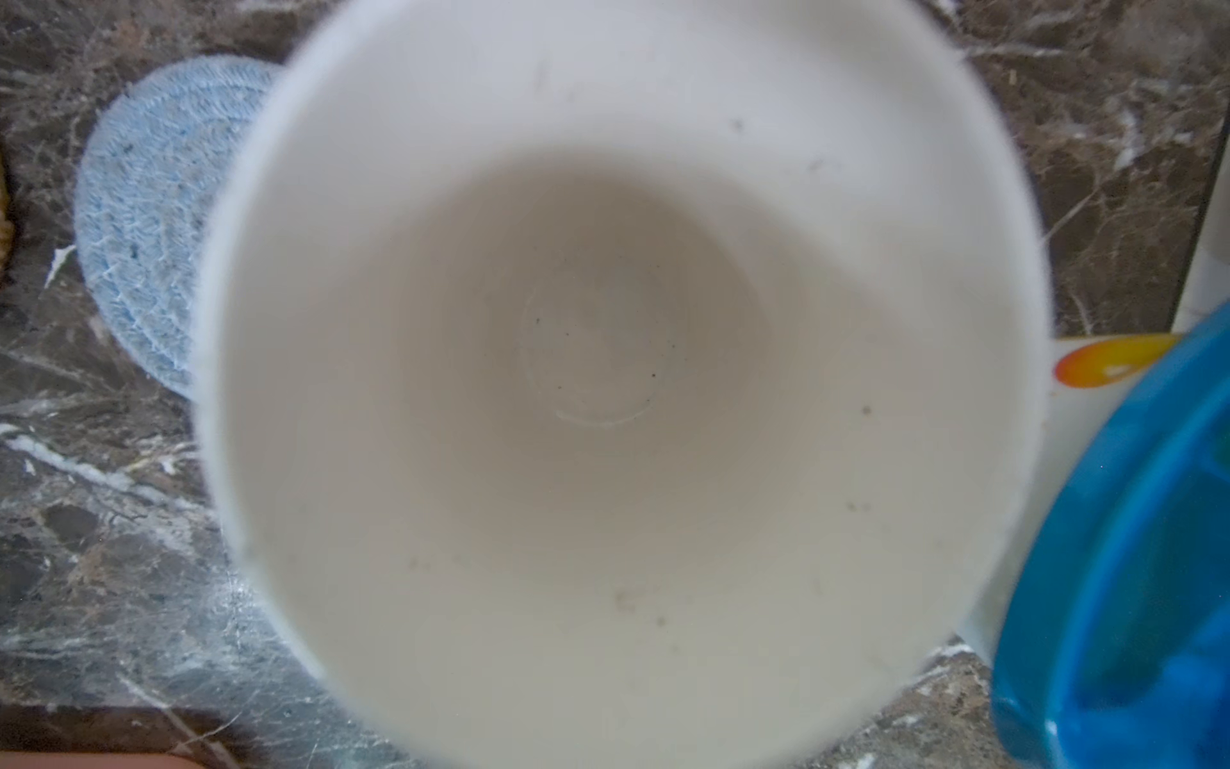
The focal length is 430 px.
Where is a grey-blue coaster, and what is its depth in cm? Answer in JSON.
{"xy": [168, 132], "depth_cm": 12.8}
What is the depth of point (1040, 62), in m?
0.15
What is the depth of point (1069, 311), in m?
0.17
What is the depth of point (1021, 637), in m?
0.08
